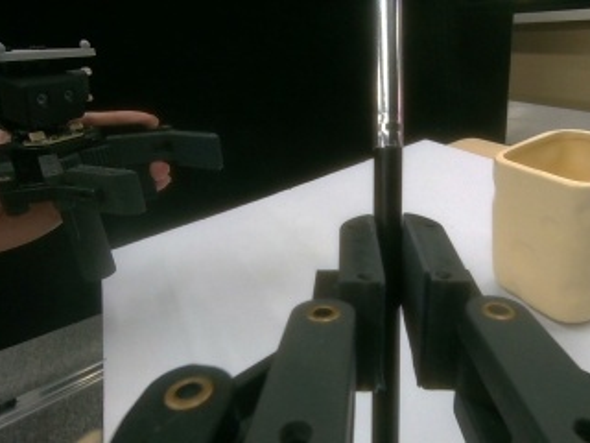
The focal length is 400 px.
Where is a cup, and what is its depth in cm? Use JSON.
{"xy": [552, 235], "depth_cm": 24.9}
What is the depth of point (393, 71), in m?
0.086
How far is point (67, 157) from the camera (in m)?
0.249
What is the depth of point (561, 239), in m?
0.244
